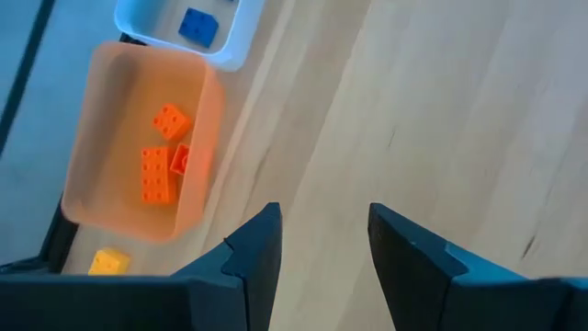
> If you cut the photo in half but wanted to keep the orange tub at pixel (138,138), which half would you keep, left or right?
left
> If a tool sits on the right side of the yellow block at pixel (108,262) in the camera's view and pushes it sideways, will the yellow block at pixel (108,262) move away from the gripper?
yes
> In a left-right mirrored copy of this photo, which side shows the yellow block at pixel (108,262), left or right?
right
